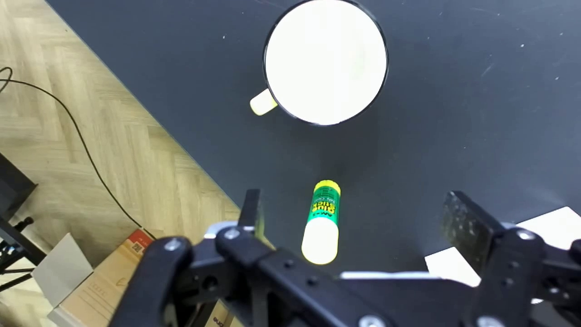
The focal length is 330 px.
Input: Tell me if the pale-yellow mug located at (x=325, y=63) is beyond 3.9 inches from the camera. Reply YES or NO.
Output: YES.
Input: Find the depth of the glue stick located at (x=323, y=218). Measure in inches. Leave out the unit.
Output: 12.0
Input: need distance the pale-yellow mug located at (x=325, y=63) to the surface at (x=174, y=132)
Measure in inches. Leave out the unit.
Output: 8.4
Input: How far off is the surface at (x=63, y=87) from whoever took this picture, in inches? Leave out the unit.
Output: 47.1
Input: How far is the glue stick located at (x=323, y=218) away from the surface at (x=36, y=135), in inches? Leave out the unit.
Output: 56.3
